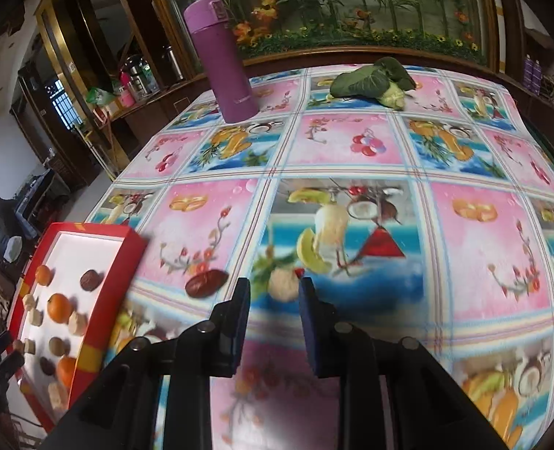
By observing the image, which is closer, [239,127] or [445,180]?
[445,180]

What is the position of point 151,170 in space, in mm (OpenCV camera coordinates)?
(-202, -89, 318)

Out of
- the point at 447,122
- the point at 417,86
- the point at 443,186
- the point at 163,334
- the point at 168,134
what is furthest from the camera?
the point at 168,134

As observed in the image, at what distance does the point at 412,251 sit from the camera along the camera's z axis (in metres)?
0.140

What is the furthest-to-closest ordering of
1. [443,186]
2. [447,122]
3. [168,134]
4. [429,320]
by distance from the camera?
[168,134] > [447,122] > [443,186] > [429,320]

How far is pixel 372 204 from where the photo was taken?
17.5 centimetres

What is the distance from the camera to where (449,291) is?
0.114 meters

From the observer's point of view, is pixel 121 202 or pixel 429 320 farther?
pixel 121 202

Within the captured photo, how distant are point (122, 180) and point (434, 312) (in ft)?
1.439

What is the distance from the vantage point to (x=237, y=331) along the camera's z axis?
0.230 ft

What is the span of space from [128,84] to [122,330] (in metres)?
1.856

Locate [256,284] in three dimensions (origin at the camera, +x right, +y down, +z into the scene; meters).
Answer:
(-0.014, 0.042, 0.156)

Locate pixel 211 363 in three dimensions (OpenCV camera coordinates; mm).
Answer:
(-20, 43, 58)

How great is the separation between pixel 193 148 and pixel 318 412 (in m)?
0.360

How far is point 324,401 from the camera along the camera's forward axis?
0.096 metres

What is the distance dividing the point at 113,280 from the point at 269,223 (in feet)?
0.507

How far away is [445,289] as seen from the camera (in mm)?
116

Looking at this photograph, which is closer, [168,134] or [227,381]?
[227,381]

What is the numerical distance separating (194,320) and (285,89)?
1.388 feet

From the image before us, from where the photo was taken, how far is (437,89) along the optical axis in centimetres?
28.0

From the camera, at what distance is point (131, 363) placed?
0.046 metres

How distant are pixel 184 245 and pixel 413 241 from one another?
0.640ft

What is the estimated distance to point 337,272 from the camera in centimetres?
14.7
